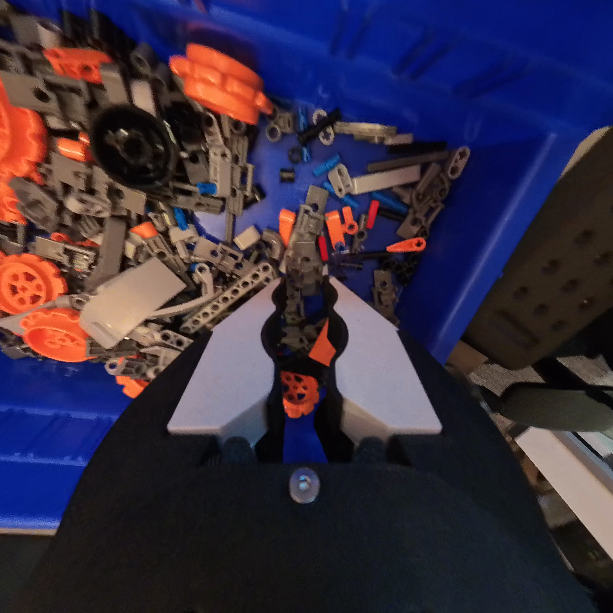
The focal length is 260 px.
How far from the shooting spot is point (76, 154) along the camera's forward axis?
0.366ft

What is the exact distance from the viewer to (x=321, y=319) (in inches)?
7.41

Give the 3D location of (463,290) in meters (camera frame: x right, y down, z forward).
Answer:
(0.082, -0.008, 0.134)

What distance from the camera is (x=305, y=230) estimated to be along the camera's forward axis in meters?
0.15

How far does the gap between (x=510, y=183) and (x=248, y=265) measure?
139 mm

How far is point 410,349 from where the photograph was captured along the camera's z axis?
86 mm

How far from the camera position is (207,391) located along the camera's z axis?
0.07m

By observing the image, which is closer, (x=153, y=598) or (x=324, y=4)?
(x=153, y=598)

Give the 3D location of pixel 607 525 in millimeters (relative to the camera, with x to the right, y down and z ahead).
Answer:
(1188, 865, 1014)

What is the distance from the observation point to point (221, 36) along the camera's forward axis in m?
0.09

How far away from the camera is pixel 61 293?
0.15 meters

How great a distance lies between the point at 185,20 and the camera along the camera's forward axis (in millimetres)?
85

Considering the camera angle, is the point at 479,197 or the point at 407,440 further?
the point at 479,197

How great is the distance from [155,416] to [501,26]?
128 mm

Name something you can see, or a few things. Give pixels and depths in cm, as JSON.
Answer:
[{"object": "black wheel", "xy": [132, 149], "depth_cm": 11.2}, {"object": "blue bin", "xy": [431, 66], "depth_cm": 8.1}]

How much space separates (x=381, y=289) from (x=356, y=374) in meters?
0.11

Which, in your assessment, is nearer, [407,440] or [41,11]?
[407,440]

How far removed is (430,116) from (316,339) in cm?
14.1
